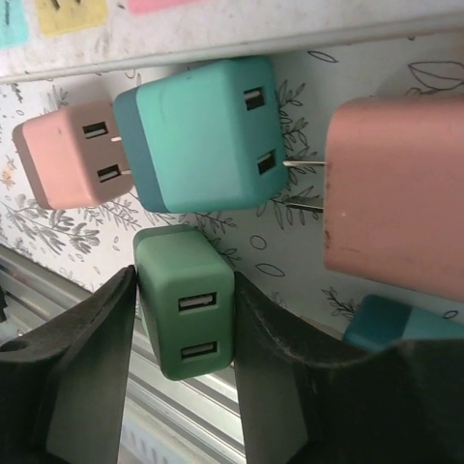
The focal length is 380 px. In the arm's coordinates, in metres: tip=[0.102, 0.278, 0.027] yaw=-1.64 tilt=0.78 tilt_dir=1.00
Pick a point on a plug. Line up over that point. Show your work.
Plug: pixel (187, 282)
Going straight down, the gripper lands at: (181, 279)
Gap right in the image: about 0.017 m
Gap up in the image: about 0.017 m
Image right, in the arm's axes = (cos(yaw), sin(yaw)) = (cos(-1.64), sin(-1.64)) = (-0.069, -0.998)
Image up, in the arm's axes = (-sin(yaw), cos(yaw)) = (0.998, -0.069)
Move = gap right * image right + gap up * image up = 0.017 * (-0.069, -0.998) + 0.017 * (0.998, -0.069) = (0.016, -0.018) m
Goal = tip + move = (0.102, 0.278) + (0.016, -0.018) = (0.118, 0.260) m
Distance to move = sqrt(0.016^2 + (-0.018)^2) = 0.024 m
Lined up before moving (within 0.02 m)? 0.024 >= 0.02, so no
